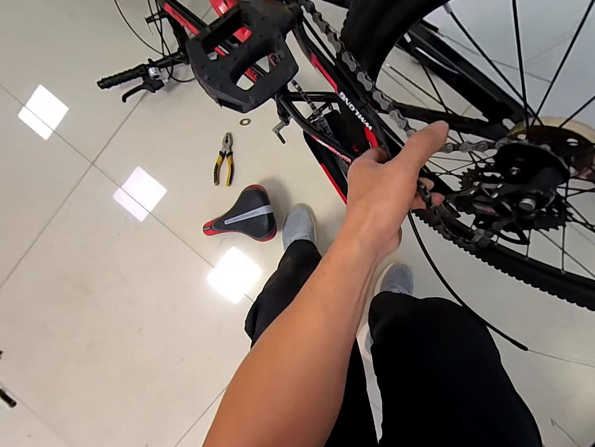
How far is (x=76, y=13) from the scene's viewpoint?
92.6cm

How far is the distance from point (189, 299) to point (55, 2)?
1.13m

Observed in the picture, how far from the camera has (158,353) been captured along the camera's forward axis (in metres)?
0.91

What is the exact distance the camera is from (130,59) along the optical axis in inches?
42.41

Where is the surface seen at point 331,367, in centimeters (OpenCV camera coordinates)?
(2.8, 12.1, 21.3)

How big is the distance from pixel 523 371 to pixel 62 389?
152.5cm

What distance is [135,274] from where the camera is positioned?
0.86 m

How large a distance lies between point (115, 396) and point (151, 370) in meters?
0.17

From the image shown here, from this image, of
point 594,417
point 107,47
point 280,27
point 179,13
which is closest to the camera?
point 280,27

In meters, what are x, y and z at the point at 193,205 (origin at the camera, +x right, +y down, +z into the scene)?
(-0.332, -0.058, 0.810)

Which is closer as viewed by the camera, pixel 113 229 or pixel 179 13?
pixel 179 13

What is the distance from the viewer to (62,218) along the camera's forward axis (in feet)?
2.93

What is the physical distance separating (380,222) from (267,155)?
2.265 feet

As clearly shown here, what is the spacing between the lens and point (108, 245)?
33.44 inches

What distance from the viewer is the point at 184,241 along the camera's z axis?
2.692 ft

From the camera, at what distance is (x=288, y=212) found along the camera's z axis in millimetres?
764

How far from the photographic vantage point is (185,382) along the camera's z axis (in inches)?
35.22

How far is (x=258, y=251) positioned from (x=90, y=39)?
1055 millimetres

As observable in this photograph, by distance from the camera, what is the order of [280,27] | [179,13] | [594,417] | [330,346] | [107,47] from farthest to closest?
[107,47]
[594,417]
[179,13]
[280,27]
[330,346]

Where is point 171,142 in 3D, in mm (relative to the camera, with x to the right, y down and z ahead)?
(-400, -257, 809)

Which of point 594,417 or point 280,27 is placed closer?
point 280,27

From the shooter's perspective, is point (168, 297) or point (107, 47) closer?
point (168, 297)

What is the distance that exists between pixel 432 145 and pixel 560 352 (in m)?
0.97
